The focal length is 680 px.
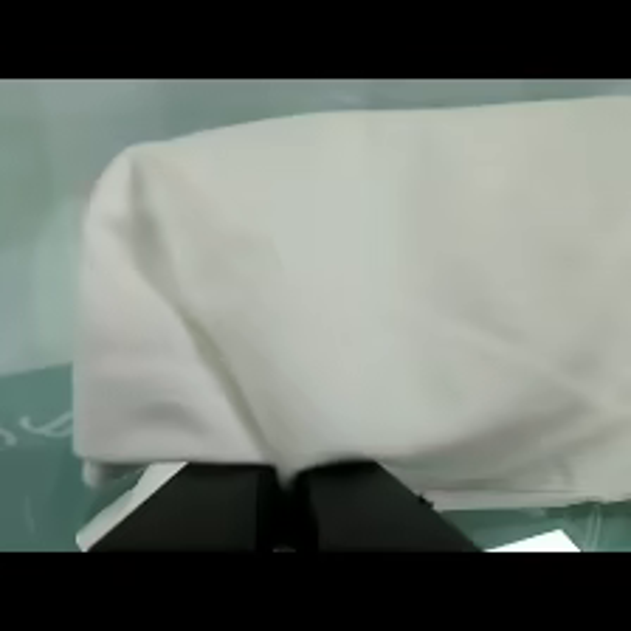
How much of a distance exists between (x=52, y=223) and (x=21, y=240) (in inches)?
0.45

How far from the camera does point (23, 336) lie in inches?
8.94

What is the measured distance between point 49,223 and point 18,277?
0.068ft

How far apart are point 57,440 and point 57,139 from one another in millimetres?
102

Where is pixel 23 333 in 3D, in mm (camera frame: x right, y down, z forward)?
(-91, 3, 227)

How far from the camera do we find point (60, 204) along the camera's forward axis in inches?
8.96

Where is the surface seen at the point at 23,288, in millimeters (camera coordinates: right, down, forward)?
(-90, -13, 226)

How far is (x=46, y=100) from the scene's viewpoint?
223mm

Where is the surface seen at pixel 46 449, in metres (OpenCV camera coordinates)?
(-0.085, 0.042, 0.233)

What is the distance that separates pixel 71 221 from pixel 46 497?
0.096m

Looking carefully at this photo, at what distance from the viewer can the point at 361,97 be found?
0.263 meters

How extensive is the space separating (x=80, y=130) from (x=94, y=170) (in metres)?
0.014

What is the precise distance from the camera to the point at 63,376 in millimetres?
233

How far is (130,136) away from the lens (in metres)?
0.234

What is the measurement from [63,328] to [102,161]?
2.30 inches

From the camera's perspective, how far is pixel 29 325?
0.746 feet

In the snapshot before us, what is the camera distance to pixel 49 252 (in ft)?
0.747

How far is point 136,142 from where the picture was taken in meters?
0.234
